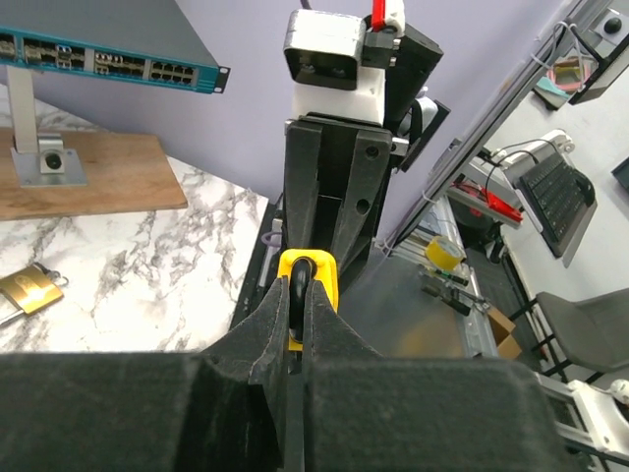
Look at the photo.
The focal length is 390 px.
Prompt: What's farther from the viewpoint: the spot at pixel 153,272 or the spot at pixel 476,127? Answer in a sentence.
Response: I'd go with the spot at pixel 476,127.

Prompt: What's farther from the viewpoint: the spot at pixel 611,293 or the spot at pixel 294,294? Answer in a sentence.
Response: I'd go with the spot at pixel 611,293.

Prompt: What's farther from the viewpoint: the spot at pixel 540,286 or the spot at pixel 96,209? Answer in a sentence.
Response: I'd go with the spot at pixel 540,286.

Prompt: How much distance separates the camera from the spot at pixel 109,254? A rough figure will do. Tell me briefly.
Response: Maybe 64 cm.

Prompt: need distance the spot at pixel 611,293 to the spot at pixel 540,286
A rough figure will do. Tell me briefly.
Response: 62 cm or so.

